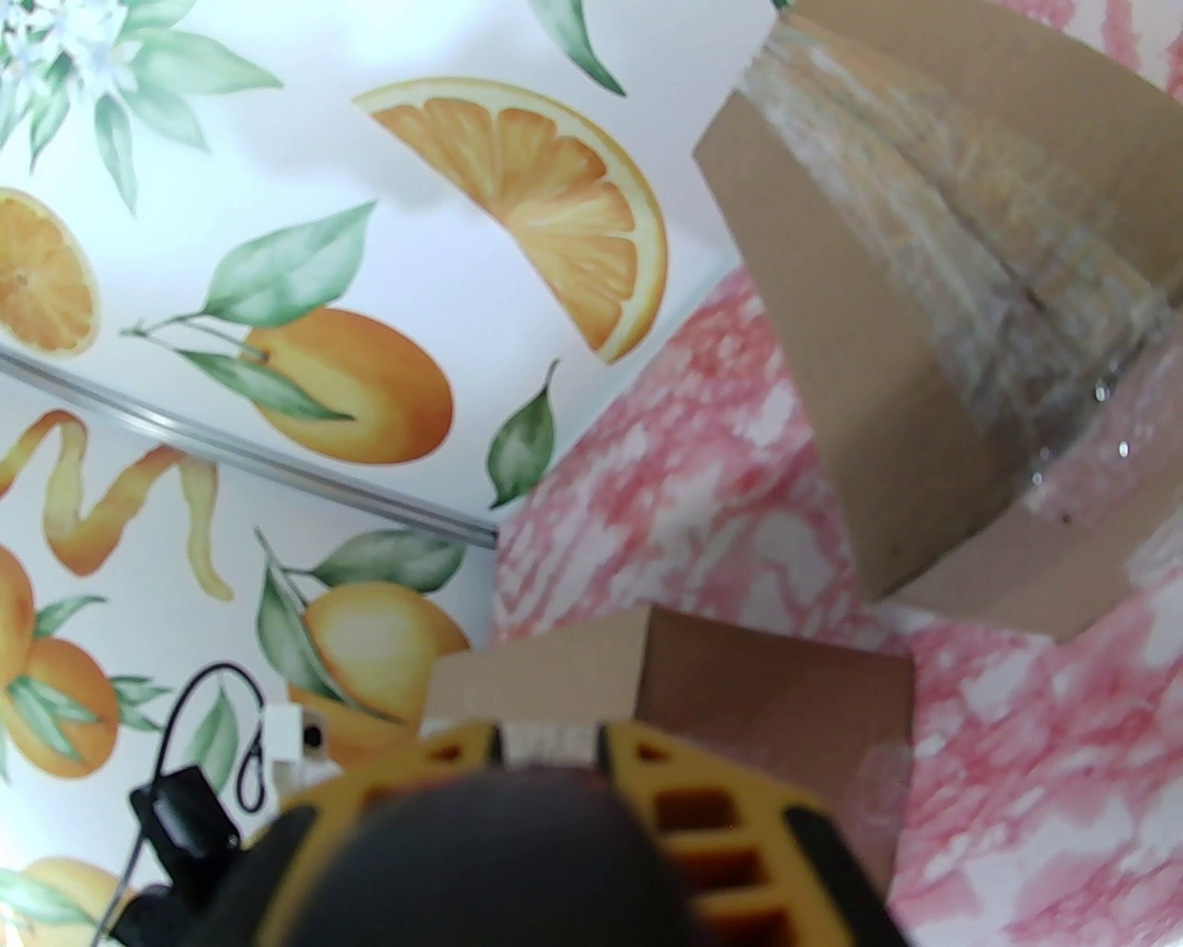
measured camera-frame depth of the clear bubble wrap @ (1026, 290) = 9 cm
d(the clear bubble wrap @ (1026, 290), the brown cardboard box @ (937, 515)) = 5 cm
